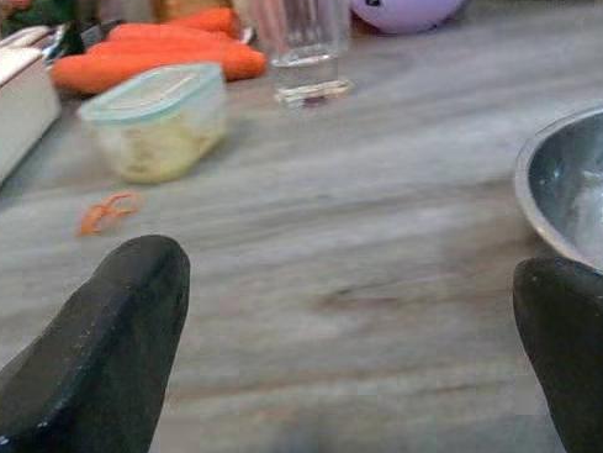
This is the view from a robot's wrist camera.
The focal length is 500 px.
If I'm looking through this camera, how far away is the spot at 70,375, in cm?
Maybe 6.0 cm.
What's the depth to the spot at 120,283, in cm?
7.7 cm.
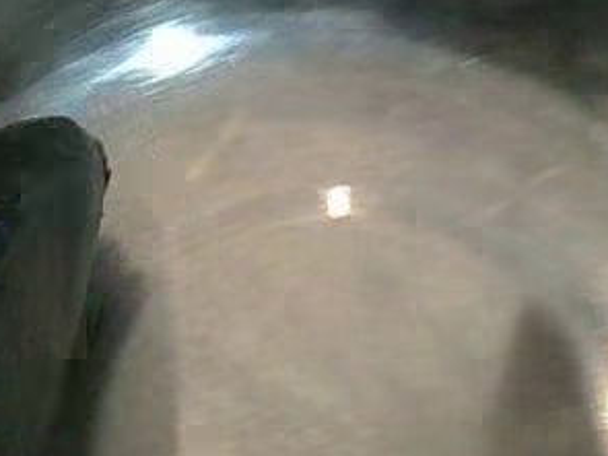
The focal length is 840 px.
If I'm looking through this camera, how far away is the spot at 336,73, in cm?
Maybe 13.0 cm.
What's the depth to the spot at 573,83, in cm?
12.9 cm.
